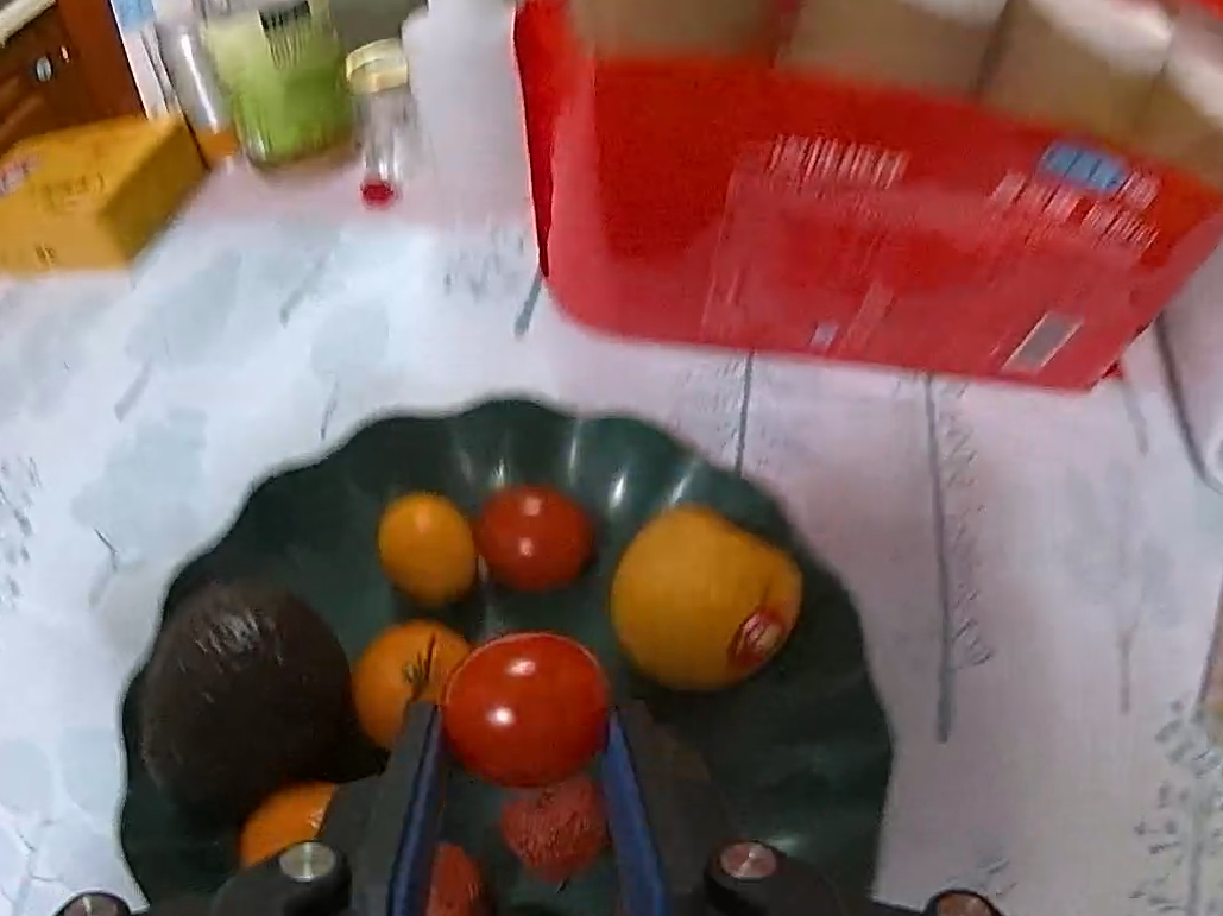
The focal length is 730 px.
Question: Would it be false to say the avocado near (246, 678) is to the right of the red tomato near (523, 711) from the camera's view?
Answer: yes

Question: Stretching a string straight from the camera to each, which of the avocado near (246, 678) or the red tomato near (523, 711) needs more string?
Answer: the avocado

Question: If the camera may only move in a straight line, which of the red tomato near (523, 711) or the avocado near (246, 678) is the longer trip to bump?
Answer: the avocado

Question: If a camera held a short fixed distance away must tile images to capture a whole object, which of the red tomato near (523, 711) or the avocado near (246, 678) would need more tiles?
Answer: the avocado

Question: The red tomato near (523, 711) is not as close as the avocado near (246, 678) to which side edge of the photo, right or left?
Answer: left

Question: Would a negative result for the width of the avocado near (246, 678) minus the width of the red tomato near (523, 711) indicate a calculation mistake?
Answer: yes

